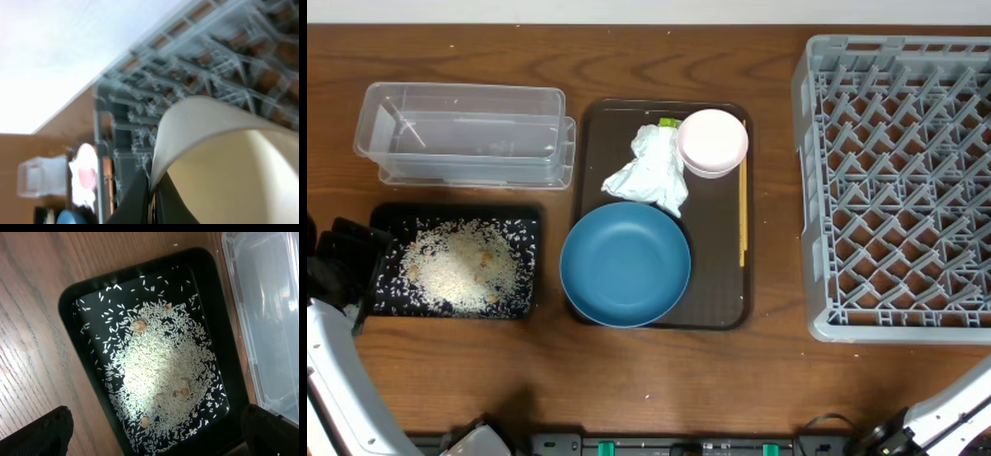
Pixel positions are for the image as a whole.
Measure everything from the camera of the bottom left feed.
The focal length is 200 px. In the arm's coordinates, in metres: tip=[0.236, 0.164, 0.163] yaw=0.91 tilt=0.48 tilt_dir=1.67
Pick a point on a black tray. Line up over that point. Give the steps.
Black tray: at (73, 300)
Where the gripper would land: (107, 353)
Error right in the picture ≈ -0.038 m
Error up in the picture ≈ 0.065 m
Picture right, in the arm's axes = (cos(yaw), sin(yaw)) = (cos(0.91), sin(0.91)) = (0.614, 0.790)
Picture up, in the arm's axes = (-sin(yaw), cos(yaw)) = (-0.790, 0.614)
Move = error right × picture right + error up × picture up = -0.038 × (0.614, 0.790) + 0.065 × (-0.790, 0.614) = (-0.075, 0.010) m
Goal = tip + move = (0.236, 0.164) + (-0.075, 0.010) = (0.161, 0.174) m
Distance to move = √((-0.075)² + 0.010²) = 0.076 m
Lined up before the move (within 0.02 m)? 0.076 ≥ 0.02, so no
